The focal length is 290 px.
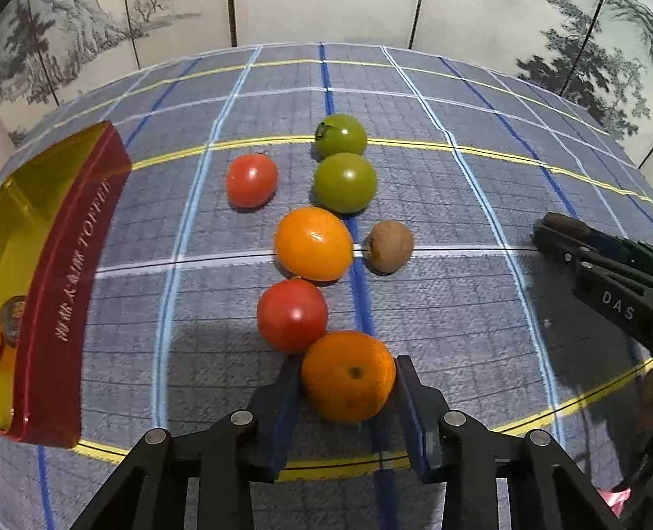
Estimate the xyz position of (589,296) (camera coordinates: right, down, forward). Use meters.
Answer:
(0.132, 0.013, 0.103)

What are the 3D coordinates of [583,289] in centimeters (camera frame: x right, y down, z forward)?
(13.1, 1.0, 10.7)

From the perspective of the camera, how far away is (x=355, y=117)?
0.805 feet

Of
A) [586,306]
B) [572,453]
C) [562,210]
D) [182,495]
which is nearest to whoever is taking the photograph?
[182,495]

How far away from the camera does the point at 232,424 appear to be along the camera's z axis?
0.072m

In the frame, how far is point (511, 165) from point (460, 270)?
151mm

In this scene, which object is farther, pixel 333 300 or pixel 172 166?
pixel 172 166

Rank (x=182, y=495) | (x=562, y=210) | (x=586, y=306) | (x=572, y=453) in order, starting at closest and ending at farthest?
(x=182, y=495), (x=572, y=453), (x=586, y=306), (x=562, y=210)

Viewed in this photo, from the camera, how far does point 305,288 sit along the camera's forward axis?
0.396 feet

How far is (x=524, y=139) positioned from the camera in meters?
0.261

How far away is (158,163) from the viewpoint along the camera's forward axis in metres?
0.208

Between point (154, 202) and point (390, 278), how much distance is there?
0.565 ft

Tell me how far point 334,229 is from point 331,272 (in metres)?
0.020

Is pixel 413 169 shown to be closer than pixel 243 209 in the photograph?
No

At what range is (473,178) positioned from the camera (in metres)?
0.207

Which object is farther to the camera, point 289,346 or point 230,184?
point 230,184

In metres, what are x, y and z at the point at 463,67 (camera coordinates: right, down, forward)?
(0.230, -0.353, 0.388)

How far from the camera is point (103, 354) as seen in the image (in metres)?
0.124

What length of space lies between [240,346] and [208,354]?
1.7cm

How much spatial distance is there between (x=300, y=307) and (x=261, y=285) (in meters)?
0.043

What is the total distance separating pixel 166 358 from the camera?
126mm

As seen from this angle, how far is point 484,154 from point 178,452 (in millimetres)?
294

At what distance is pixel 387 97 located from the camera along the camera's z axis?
10.85 inches
